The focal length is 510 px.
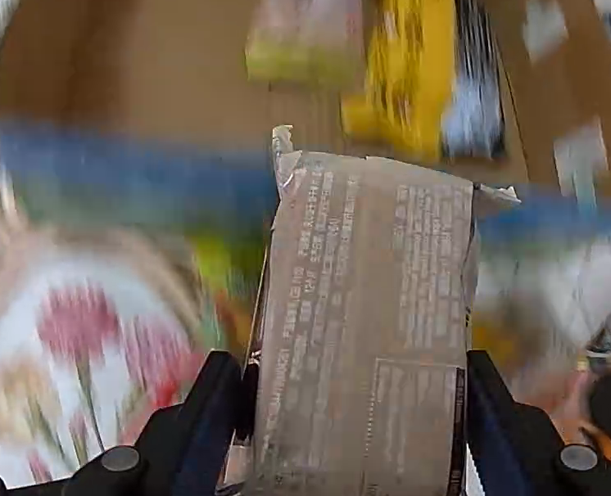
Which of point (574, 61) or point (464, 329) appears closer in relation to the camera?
point (464, 329)

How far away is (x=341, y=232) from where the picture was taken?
12.1 cm

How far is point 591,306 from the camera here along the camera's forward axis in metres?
0.332

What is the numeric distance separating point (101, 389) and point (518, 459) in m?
0.228

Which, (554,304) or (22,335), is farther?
(554,304)

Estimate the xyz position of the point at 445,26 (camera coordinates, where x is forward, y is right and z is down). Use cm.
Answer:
(31.2, 9.5, -15.2)

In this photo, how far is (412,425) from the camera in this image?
0.337 feet

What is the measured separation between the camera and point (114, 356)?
25.2 centimetres

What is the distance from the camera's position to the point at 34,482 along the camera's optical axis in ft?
0.745

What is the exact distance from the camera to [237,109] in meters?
0.282

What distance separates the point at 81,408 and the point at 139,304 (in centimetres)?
6.6

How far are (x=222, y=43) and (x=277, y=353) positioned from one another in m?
0.240

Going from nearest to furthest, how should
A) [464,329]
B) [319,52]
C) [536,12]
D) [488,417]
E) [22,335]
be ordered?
1. [488,417]
2. [464,329]
3. [22,335]
4. [319,52]
5. [536,12]

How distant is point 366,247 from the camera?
0.119 m

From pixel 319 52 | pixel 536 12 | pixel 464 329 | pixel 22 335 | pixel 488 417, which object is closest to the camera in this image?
pixel 488 417

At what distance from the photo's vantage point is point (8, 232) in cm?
24.3

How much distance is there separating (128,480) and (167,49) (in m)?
0.265

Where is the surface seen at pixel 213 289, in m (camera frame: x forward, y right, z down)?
(0.272, -0.051, 0.023)

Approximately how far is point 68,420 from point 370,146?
23.9cm

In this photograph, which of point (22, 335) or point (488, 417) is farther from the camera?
point (22, 335)

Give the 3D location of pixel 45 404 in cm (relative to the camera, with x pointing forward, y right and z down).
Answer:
(23.6, -14.2, 8.5)

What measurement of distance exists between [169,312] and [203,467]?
18.6cm

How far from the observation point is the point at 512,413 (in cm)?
9.0
